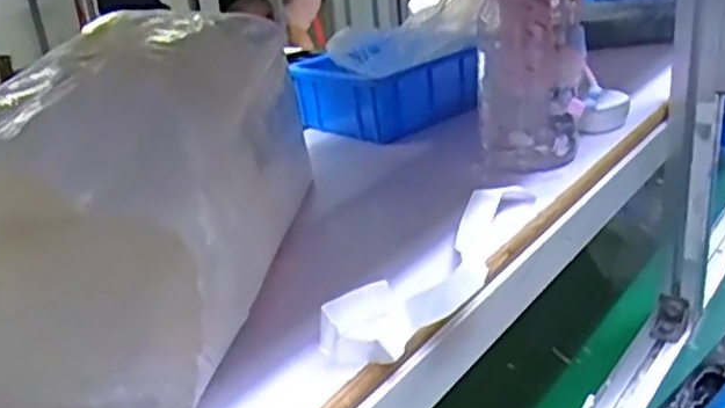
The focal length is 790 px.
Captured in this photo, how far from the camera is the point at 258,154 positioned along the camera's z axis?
47.6cm

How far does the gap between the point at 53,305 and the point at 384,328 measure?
16.5 cm

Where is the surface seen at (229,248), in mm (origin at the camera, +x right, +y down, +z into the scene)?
(-70, 23, 414)

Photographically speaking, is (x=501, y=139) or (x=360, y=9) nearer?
(x=501, y=139)

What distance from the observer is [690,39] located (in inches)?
26.69

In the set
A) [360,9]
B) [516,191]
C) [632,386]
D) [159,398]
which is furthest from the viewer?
[360,9]

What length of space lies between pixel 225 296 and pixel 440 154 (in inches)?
12.60

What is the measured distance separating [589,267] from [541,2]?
1.388 feet

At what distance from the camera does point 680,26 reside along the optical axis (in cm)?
69.3

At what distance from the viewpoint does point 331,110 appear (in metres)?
0.743

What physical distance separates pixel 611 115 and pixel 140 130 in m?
0.443

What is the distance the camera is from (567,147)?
0.610m

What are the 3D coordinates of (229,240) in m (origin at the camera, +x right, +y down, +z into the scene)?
(-0.070, 0.019, 0.415)

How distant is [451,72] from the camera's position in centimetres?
75.7

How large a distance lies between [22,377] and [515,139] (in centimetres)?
39.1

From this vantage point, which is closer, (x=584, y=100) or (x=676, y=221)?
(x=584, y=100)

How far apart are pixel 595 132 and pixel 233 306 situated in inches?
16.18

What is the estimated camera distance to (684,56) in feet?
2.272

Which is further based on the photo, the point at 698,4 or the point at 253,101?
the point at 698,4

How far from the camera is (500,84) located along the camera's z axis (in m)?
0.608

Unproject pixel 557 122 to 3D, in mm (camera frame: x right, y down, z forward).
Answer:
(148, -62, 598)

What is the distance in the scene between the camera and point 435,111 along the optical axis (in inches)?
30.30

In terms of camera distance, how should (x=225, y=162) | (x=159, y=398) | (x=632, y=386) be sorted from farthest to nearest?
(x=632, y=386) → (x=225, y=162) → (x=159, y=398)
